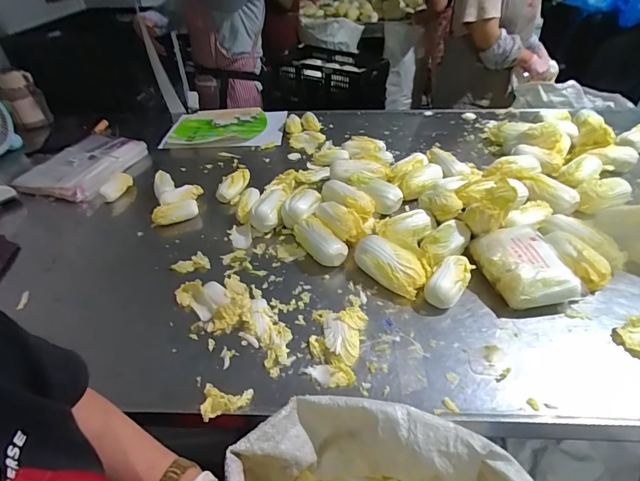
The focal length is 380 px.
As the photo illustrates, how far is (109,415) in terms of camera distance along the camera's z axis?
38.3 centimetres

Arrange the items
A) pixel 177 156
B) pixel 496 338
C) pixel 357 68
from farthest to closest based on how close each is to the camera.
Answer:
pixel 357 68 > pixel 177 156 > pixel 496 338

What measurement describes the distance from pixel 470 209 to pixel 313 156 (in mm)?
536

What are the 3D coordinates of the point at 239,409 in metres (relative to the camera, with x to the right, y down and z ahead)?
(-0.124, 0.262, 0.591)

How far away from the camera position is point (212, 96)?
152.1 cm

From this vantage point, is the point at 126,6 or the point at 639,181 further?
the point at 126,6

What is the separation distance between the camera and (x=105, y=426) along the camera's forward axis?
373mm

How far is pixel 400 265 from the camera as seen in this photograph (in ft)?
2.470

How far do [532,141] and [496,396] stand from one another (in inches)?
32.00

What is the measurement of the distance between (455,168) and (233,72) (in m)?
0.917

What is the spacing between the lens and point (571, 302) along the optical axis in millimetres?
735

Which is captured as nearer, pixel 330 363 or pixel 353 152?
pixel 330 363

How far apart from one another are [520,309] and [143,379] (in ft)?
2.271

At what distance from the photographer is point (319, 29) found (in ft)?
7.499

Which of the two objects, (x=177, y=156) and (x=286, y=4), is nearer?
(x=177, y=156)

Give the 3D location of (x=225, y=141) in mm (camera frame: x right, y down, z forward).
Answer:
(-321, -335, 1297)

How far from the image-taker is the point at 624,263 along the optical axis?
79.0 centimetres

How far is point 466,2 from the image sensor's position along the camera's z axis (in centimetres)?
142.2

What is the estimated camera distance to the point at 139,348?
69.3 cm

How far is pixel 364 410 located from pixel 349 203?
50.8 cm

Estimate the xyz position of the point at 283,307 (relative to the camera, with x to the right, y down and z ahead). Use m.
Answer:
(-0.071, 0.131, 0.746)

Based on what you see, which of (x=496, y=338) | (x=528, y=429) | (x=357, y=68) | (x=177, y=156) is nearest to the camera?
(x=528, y=429)

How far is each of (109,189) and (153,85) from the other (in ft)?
2.213
